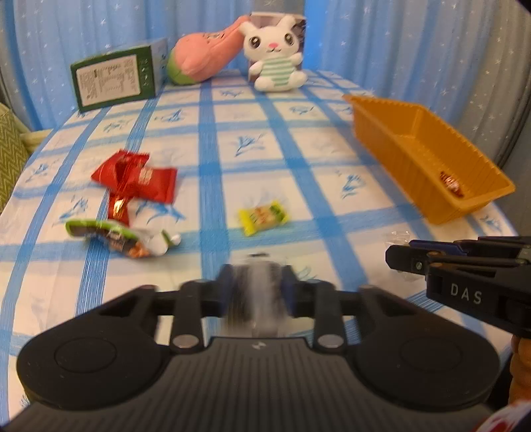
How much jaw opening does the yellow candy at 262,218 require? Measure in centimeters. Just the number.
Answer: 2.4
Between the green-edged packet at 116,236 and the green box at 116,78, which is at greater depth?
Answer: green box
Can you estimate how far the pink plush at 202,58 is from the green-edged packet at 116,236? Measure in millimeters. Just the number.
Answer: 457
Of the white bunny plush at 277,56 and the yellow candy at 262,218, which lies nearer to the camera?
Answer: yellow candy
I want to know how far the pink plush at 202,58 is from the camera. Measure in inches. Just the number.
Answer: 18.6
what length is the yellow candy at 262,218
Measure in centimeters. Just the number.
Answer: 4.6
